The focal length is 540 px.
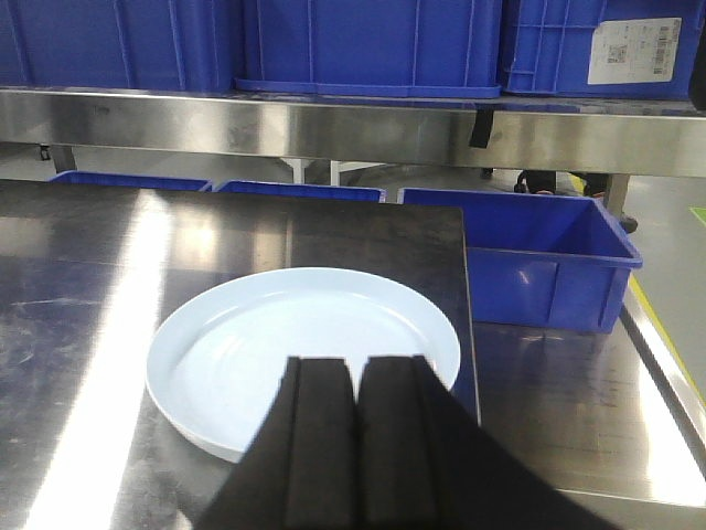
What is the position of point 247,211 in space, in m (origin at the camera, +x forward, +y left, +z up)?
(0.576, 0.112, 0.038)

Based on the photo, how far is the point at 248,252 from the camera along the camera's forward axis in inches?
19.44

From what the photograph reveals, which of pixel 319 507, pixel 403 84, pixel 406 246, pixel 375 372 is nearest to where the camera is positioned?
pixel 319 507

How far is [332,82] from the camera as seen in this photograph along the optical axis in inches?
27.58

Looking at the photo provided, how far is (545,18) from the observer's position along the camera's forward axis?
0.675m

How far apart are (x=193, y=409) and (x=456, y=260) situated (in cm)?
26.7

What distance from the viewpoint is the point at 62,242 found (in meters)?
0.504

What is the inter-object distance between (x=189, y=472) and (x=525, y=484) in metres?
0.236

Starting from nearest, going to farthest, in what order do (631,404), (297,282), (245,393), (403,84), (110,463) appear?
(110,463), (245,393), (297,282), (403,84), (631,404)

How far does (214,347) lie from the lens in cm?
36.0

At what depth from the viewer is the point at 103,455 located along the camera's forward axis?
280mm

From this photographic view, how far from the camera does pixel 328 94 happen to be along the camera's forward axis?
0.689 metres

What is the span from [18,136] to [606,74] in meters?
0.728

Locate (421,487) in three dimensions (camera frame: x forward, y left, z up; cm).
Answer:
(7.7, -1.0, -3.4)

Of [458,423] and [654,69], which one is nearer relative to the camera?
[458,423]

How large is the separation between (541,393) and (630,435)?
0.153m

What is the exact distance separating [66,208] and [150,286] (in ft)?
0.706

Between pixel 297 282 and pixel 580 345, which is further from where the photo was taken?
pixel 580 345

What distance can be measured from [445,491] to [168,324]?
312 mm

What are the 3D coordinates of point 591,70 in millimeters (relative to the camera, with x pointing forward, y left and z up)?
(714, -310, 231)

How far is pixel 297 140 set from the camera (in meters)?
0.594

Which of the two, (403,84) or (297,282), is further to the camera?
(403,84)

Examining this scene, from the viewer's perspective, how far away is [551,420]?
0.949m
